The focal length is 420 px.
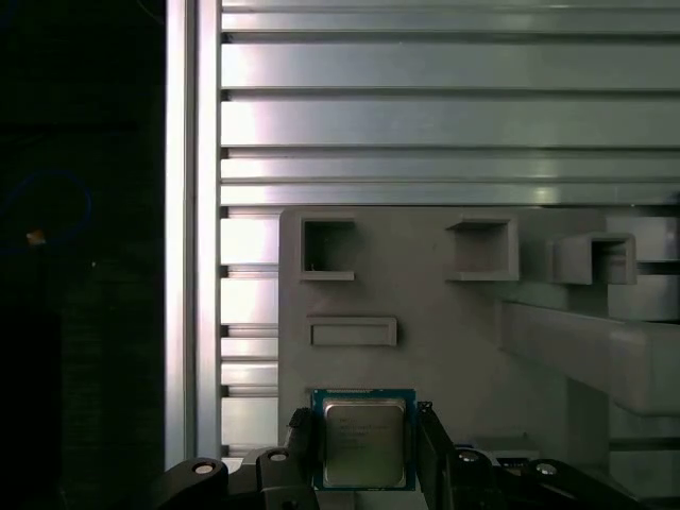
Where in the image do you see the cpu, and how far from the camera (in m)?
[363, 440], 0.143 m

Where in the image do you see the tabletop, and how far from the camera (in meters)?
(425, 118), 0.286 meters

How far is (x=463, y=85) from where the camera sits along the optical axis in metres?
0.286

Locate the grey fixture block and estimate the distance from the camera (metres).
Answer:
(446,352), 0.274 metres

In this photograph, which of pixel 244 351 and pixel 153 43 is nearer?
pixel 244 351

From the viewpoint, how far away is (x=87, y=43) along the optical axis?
1149mm

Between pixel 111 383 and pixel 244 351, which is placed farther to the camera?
pixel 111 383

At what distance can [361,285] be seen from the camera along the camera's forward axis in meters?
0.275

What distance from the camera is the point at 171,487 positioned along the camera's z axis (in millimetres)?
94

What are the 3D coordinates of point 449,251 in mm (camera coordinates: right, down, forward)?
(72, -6, 276)

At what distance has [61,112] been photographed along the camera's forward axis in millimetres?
1144

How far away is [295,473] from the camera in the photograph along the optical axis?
0.099m

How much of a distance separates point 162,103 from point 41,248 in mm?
513

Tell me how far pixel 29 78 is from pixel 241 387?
4.290 feet

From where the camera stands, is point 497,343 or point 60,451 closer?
point 497,343

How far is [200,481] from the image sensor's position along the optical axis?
96mm

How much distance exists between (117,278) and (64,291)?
0.148 meters

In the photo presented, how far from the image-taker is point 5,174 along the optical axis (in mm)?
1134

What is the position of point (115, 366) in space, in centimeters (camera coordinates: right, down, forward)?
(-60.8, 28.6, 112.5)

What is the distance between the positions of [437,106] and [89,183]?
1147mm
